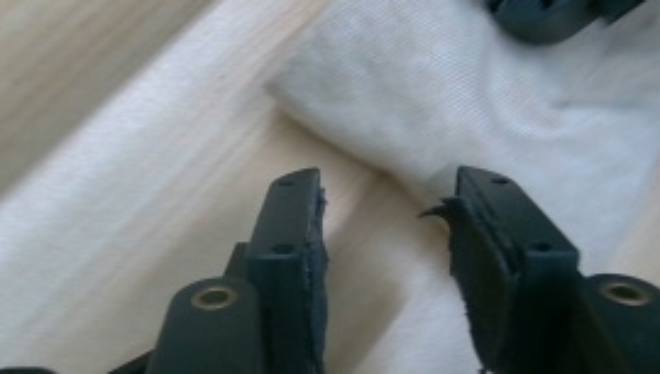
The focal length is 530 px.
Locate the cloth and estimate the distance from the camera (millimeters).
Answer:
[470,86], 113 millimeters

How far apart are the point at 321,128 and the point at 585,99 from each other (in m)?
0.066

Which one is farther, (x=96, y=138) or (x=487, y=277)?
(x=96, y=138)

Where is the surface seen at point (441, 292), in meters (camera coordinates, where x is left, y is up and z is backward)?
(-0.026, -0.025, -0.123)

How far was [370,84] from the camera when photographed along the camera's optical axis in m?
0.110

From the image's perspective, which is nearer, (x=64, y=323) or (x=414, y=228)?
(x=64, y=323)

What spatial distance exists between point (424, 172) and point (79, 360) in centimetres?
7.9

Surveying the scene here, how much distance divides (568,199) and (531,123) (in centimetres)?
2.0

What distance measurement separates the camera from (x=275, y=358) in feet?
0.239

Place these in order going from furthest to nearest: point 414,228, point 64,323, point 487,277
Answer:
point 414,228 > point 64,323 > point 487,277

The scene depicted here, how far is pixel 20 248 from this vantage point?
4.25 inches

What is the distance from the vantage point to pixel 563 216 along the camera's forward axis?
4.56 inches

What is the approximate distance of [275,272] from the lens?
0.072 metres

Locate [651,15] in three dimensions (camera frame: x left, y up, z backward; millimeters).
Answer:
(-83, 44, -136)

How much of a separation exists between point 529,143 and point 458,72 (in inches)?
0.83

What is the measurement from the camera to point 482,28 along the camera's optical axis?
11.6 centimetres

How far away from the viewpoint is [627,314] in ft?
0.207

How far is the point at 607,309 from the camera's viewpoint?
64mm
